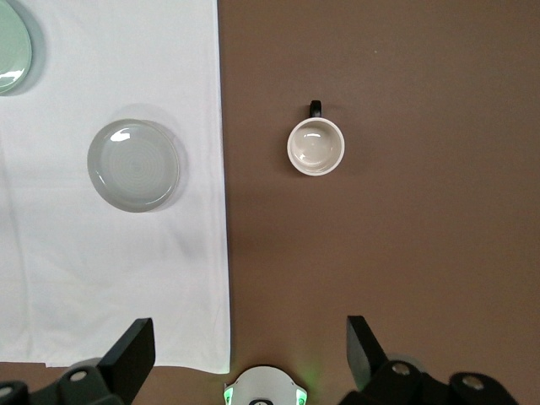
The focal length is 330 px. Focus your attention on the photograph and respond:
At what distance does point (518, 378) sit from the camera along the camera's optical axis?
0.696m

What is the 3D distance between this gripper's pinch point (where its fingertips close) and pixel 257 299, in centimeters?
55.2

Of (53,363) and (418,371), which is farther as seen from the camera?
(53,363)

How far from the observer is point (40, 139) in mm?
653

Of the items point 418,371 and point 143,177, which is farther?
point 143,177

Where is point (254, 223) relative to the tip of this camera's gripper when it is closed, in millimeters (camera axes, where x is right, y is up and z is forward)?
(-25, 21, 499)

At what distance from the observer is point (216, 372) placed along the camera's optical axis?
28.94 inches

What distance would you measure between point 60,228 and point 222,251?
350 millimetres

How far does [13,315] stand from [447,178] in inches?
38.56

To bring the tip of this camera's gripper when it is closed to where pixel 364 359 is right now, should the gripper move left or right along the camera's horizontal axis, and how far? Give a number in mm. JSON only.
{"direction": "right", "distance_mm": 45}

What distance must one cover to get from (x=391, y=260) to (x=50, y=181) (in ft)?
2.362

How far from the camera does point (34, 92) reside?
63.5 cm

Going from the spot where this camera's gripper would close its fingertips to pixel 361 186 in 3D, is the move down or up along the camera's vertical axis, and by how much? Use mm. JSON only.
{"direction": "up", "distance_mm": 93}

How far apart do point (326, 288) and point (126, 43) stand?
2.034ft

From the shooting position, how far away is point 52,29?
60.9cm

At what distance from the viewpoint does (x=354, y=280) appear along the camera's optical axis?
674mm

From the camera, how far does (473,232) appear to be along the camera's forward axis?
0.639m

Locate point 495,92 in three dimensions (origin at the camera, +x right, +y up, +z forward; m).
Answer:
(0.406, 0.202, 0.587)

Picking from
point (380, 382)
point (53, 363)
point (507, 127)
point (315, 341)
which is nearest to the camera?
point (380, 382)

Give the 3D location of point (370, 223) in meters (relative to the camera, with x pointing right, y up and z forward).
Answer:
(0.196, -0.038, 0.649)

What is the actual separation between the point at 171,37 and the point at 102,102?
0.605 feet

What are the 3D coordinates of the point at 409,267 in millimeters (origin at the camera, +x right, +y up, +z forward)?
(280, -130, 662)

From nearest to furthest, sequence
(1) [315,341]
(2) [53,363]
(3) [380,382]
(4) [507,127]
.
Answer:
(3) [380,382] → (4) [507,127] → (1) [315,341] → (2) [53,363]

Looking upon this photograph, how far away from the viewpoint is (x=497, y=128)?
1.964 ft

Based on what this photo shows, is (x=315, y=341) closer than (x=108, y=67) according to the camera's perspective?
No

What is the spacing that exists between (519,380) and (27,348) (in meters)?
1.103

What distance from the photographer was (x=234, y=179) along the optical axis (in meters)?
0.648
